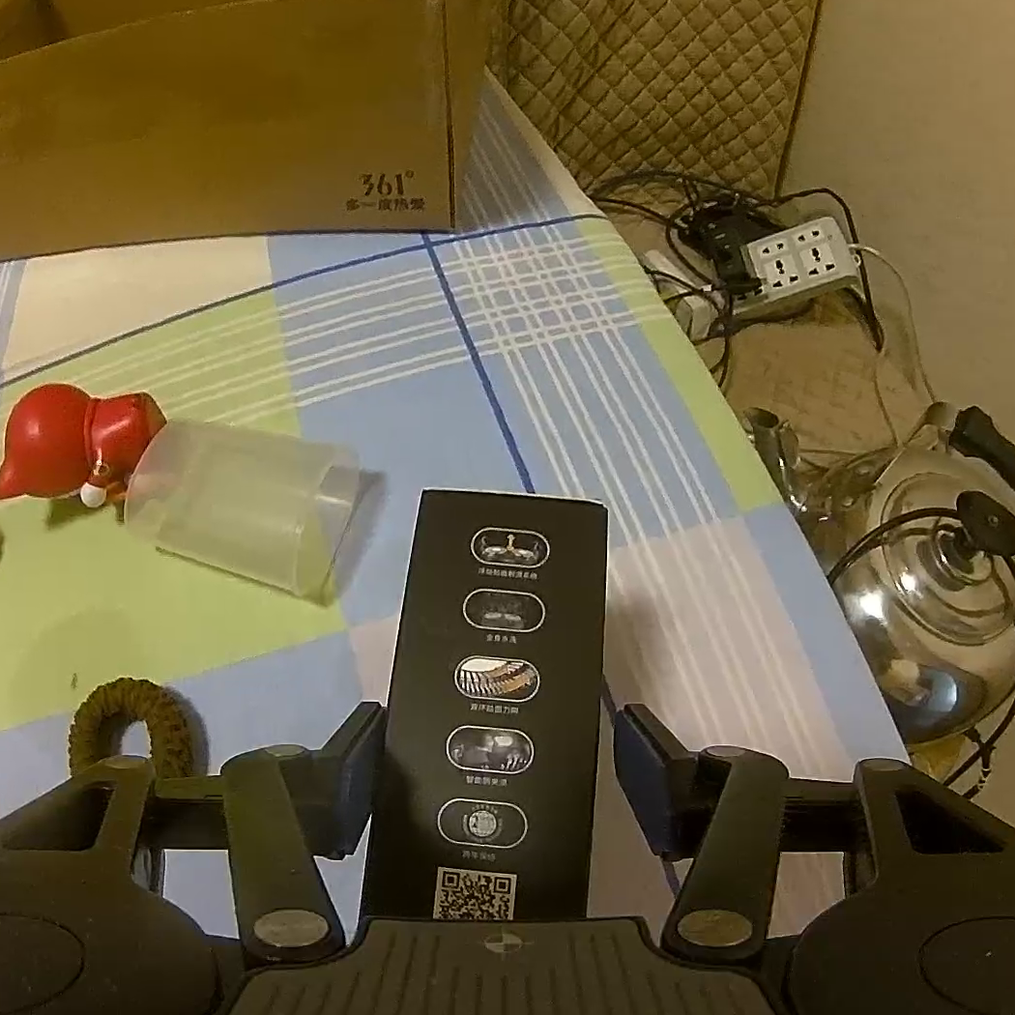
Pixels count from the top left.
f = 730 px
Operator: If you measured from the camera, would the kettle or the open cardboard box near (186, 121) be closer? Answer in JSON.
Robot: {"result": "open cardboard box"}
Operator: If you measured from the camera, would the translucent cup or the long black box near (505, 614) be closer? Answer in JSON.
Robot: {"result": "long black box"}
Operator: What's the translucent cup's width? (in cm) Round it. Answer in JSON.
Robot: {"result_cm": 5}
